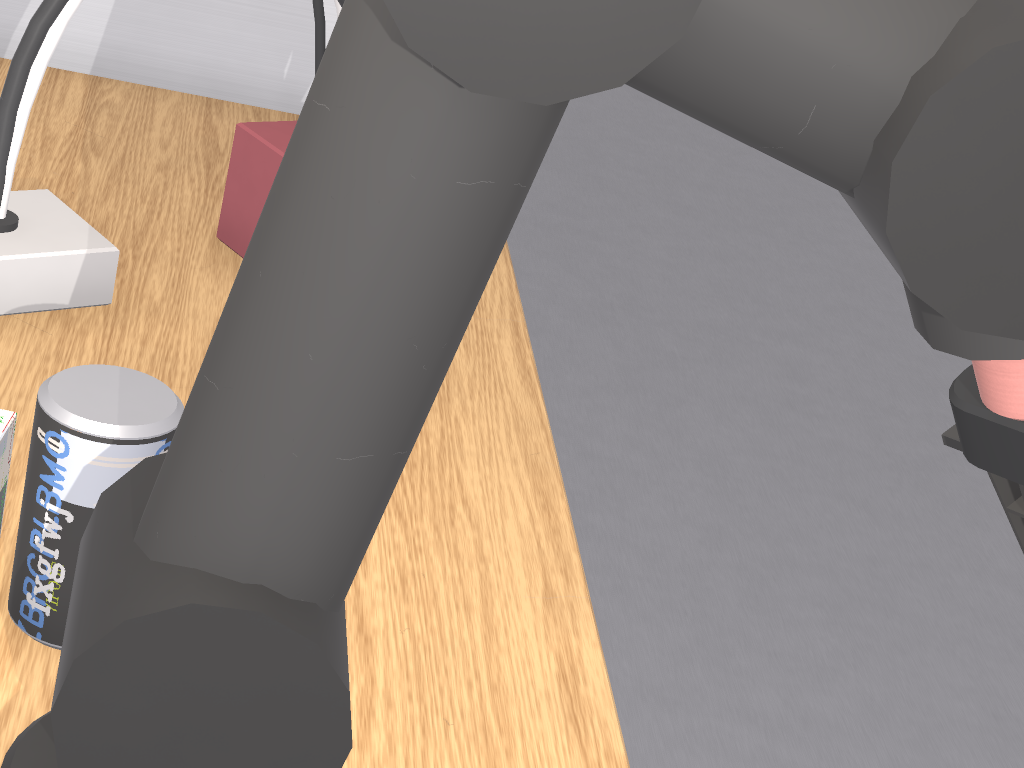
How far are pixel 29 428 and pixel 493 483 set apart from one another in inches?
10.60

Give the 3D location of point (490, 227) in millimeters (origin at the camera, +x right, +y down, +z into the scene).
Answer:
(-7, -53, 647)

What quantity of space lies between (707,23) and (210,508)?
0.24 metres

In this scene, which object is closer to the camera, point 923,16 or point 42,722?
point 923,16

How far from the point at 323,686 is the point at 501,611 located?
13.07 inches

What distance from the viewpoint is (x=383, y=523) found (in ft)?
3.51

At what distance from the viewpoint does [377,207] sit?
63.0cm

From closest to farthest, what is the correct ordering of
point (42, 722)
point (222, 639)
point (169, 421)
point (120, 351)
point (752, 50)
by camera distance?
point (752, 50), point (222, 639), point (42, 722), point (169, 421), point (120, 351)

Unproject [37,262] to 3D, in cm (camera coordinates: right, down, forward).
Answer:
(-29.2, -7.5, 118.5)

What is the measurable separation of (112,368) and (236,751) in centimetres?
25.5

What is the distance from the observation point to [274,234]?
653mm

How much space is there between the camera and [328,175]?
63.4 cm

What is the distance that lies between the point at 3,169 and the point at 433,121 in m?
0.65

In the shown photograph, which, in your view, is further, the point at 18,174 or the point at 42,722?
the point at 18,174

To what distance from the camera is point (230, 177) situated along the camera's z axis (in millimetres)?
1352

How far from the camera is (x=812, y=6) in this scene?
614 mm

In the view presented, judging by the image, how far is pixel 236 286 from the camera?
0.67 m

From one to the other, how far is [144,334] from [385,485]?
553mm

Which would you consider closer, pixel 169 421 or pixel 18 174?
pixel 169 421

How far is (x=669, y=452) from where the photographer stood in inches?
122.64

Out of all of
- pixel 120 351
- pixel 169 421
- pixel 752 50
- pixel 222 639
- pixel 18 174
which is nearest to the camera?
pixel 752 50

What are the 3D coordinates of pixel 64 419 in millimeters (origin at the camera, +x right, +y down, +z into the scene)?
(-197, 16, 846)

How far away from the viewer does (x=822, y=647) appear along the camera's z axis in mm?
2672
